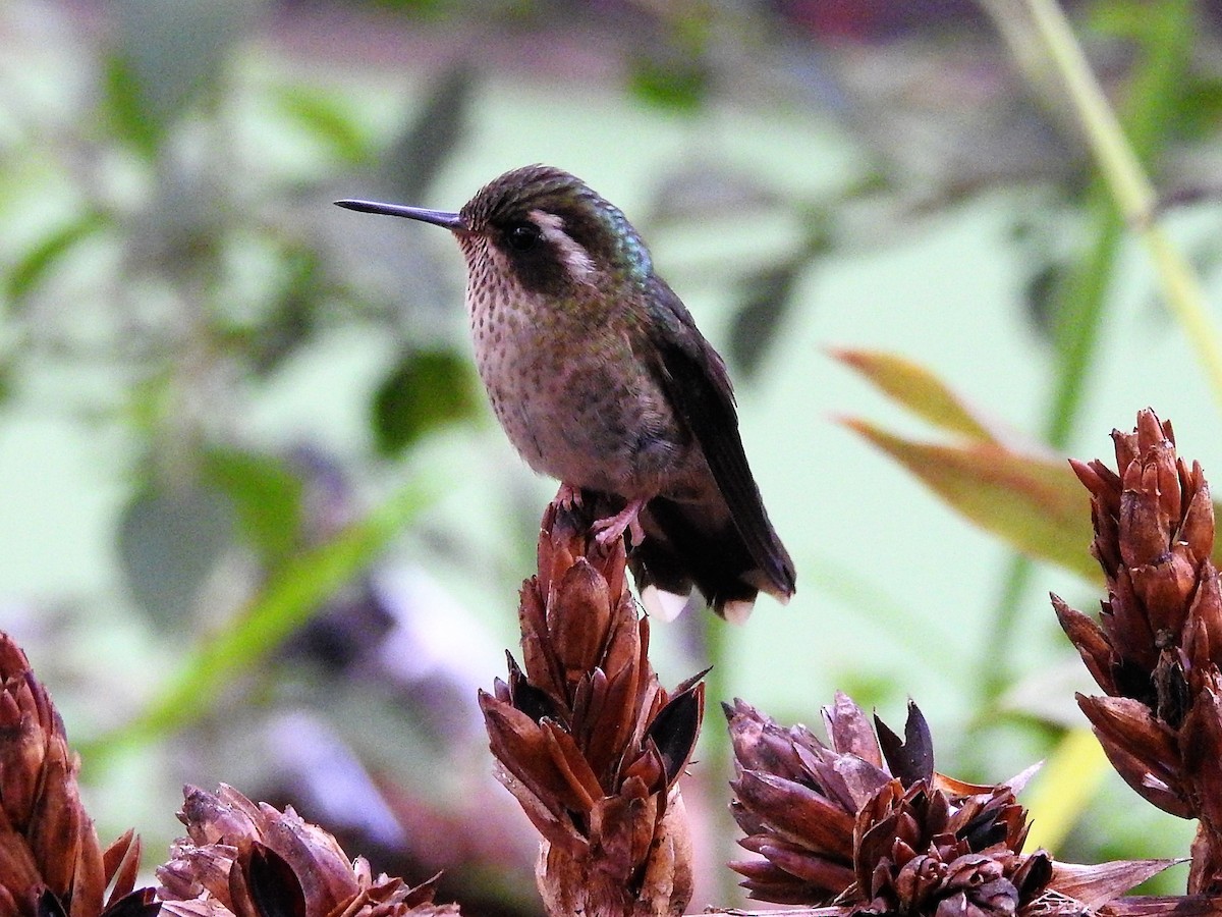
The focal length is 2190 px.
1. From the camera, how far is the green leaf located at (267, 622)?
40 cm.
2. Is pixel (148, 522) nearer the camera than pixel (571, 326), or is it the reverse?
Pixel (571, 326).
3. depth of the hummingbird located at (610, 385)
31 cm.
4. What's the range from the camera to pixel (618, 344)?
31 cm.
